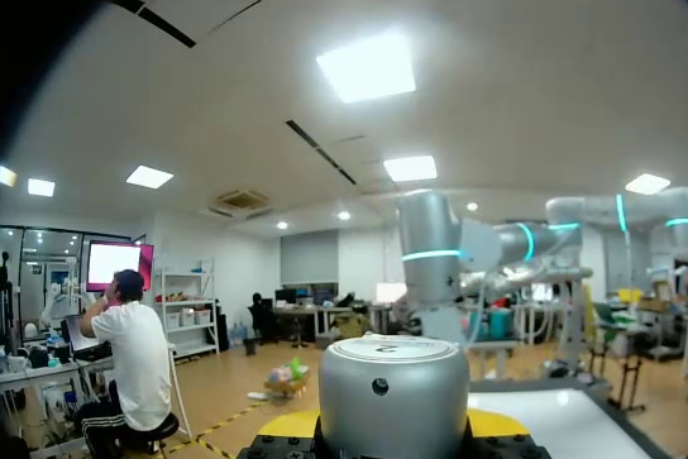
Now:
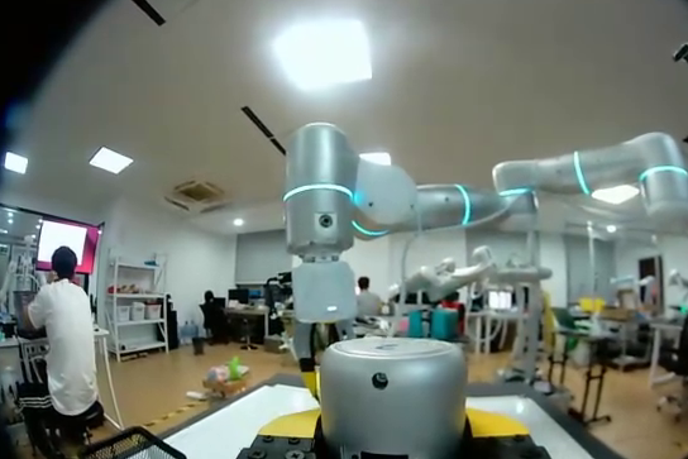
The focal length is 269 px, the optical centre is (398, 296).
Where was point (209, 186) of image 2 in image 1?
[253, 194]
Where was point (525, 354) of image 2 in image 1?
[569, 346]
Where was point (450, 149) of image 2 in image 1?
[491, 150]
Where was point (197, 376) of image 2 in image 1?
[255, 377]
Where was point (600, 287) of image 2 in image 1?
[637, 277]
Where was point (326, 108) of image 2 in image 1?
[370, 117]
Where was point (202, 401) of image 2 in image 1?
[265, 401]
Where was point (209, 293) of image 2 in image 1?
[257, 296]
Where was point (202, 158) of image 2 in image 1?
[246, 169]
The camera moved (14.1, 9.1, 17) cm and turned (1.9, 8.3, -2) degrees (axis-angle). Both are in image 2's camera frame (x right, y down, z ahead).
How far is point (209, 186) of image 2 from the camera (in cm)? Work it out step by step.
In image 1: (253, 194)
Lens distortion: too large to triangulate
Estimated depth: about 298.7 cm
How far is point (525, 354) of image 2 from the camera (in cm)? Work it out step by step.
In image 1: (569, 346)
Lens distortion: too large to triangulate
Estimated depth: about 197.3 cm
